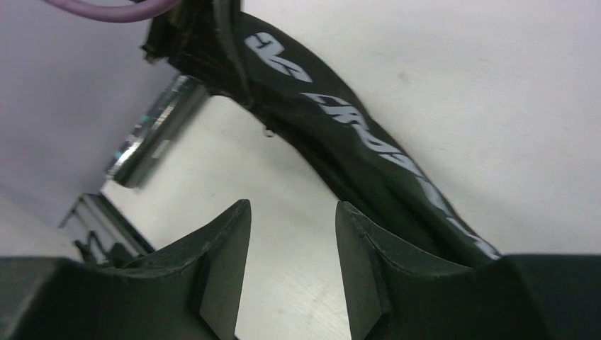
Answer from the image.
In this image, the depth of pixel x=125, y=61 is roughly 634 mm.
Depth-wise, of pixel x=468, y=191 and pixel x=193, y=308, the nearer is pixel x=193, y=308.
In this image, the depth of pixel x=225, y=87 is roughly 294 mm.
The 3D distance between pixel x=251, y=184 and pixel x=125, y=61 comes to 401 mm.
